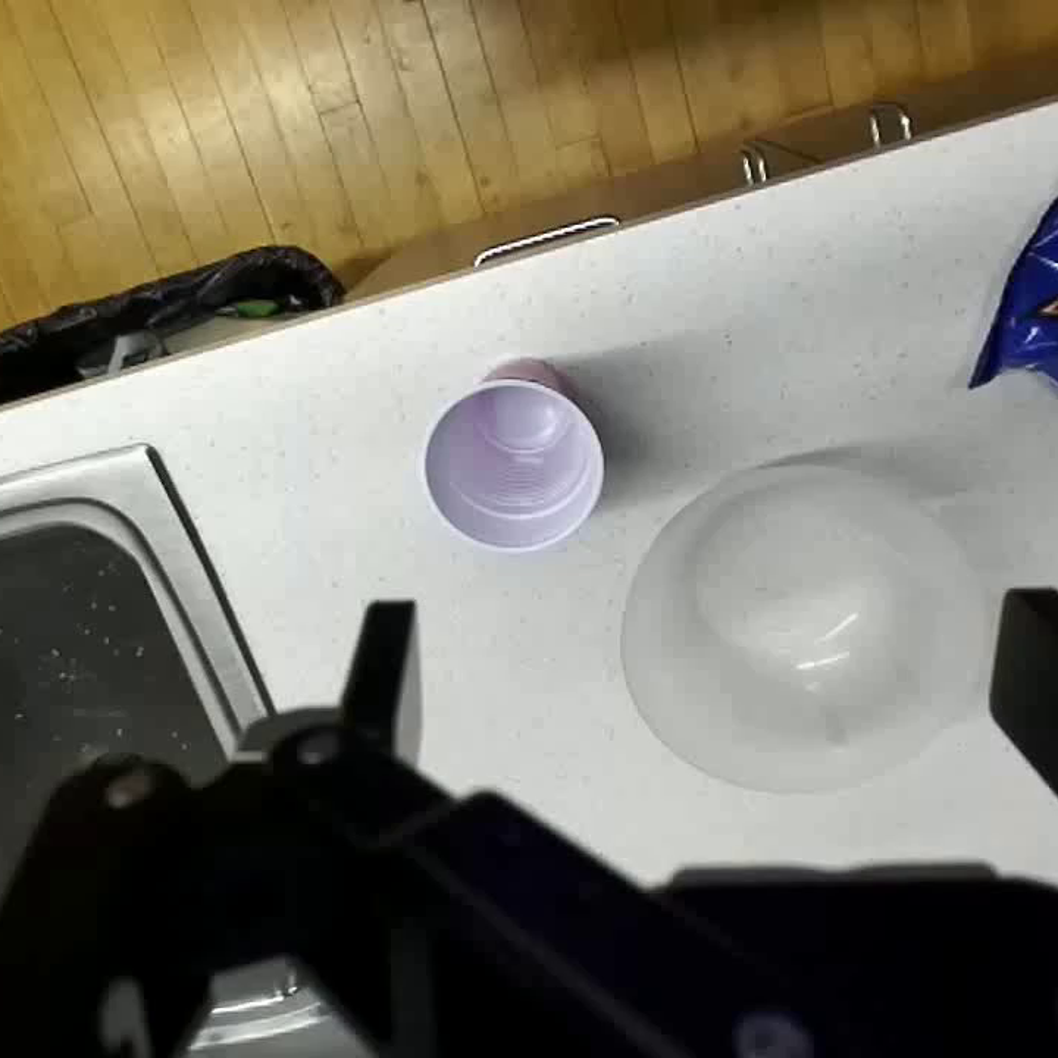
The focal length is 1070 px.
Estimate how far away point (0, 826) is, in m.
0.862
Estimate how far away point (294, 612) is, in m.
0.718
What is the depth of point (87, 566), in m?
0.735
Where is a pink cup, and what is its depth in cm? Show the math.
Position in the image: (513, 445)
Edges: (461, 398), (572, 532)
Size in the image = sqrt((572 - 461)**2 + (532 - 398)**2) = 174 px
Real size ~ 9.2 cm
Distance from the camera = focal length * real size / size in the image = 1070 * 9.2 / 174 = 56.6 cm
